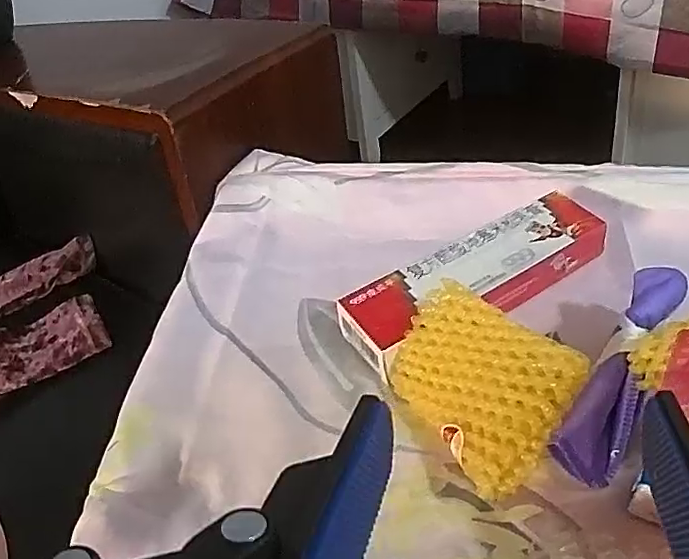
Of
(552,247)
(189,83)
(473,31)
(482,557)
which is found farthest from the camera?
(473,31)

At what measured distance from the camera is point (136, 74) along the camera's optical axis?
453 mm

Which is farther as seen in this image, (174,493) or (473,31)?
(473,31)

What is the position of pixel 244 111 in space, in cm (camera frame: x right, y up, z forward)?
(-7.5, 11.6, 42.5)

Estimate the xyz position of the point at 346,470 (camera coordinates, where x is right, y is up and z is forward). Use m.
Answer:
(-0.001, -0.030, 0.096)

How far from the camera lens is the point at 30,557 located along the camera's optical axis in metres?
0.34

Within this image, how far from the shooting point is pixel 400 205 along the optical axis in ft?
1.18

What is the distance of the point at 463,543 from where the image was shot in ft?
0.68

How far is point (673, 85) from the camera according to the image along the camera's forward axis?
0.85 meters

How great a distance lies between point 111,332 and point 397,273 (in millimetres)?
316

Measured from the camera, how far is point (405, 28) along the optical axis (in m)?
1.02

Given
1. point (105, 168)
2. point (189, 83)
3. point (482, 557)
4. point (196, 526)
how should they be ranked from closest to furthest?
point (482, 557)
point (196, 526)
point (189, 83)
point (105, 168)

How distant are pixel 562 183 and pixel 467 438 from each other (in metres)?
0.19

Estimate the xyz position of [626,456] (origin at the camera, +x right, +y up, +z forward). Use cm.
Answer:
(10.6, -7.1, 21.5)

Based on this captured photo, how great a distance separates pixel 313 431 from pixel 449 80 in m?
1.40

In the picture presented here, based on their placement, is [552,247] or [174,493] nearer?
[174,493]

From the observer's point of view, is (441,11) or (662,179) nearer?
(662,179)

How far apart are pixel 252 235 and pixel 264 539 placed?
0.29 metres

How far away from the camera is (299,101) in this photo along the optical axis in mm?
467

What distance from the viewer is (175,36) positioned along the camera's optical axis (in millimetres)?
520

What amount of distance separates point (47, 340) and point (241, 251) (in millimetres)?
248

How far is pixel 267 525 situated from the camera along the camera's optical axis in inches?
3.20

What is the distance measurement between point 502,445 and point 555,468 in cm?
3.3
